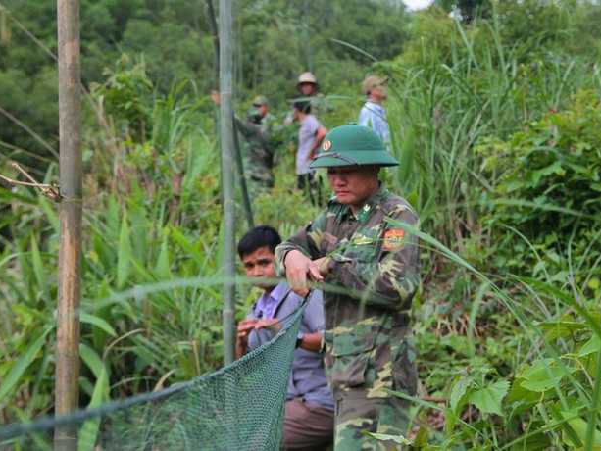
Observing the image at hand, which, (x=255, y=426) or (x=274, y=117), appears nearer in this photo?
(x=255, y=426)

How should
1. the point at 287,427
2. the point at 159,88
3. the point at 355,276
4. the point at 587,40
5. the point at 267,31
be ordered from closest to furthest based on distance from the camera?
the point at 355,276 → the point at 287,427 → the point at 587,40 → the point at 159,88 → the point at 267,31

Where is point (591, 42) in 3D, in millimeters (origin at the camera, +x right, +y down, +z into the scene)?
(2331, -1464, 6062)

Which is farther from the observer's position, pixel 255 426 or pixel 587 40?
pixel 587 40

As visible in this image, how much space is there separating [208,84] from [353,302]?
4.90 m

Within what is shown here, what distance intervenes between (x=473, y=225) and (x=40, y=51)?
856 inches

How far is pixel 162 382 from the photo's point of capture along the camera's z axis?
3.77 m

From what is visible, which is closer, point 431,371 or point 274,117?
point 431,371

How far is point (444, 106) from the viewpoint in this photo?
454cm

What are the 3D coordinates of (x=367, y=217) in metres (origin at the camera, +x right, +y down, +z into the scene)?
(0.22, -0.03, 2.49)

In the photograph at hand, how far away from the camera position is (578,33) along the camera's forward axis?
6.18m

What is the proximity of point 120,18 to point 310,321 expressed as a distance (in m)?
18.0

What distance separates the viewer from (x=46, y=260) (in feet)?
15.4

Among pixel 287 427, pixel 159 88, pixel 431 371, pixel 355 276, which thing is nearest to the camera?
pixel 355 276

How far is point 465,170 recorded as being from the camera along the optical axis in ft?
14.1

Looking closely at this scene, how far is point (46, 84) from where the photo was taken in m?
20.5

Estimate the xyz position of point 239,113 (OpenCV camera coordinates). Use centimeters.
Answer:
(-72, -132, 899)

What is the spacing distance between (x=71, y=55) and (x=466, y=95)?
3.30 meters

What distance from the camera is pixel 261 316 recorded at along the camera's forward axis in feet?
9.73

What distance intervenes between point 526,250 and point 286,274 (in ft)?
6.23

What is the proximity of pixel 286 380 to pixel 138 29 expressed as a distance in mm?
15313

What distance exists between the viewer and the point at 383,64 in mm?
4147

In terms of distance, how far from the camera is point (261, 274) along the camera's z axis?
3.05 m
